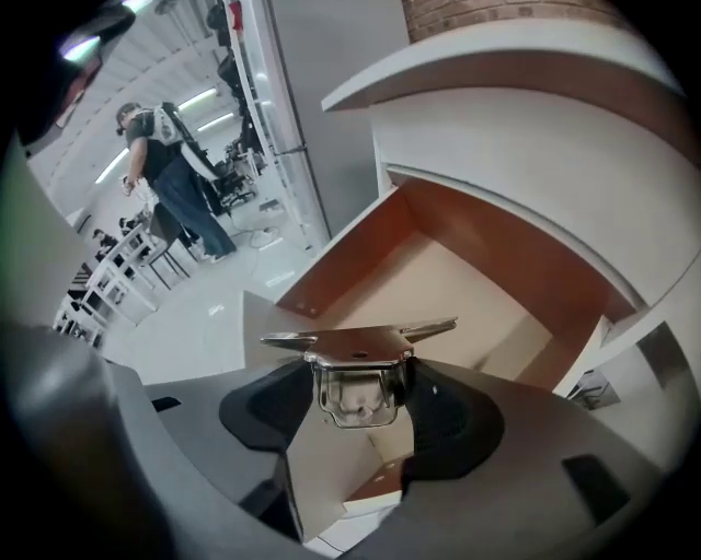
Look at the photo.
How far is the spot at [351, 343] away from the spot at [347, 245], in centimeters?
Approximately 17.3 centimeters.
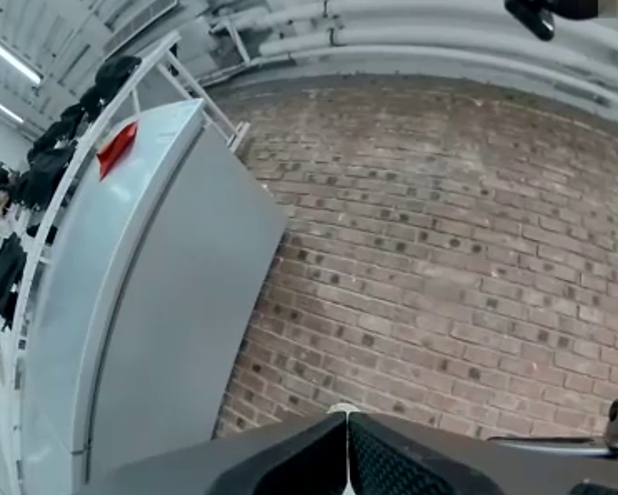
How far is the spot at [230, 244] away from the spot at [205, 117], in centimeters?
Approximately 34.2 centimeters.
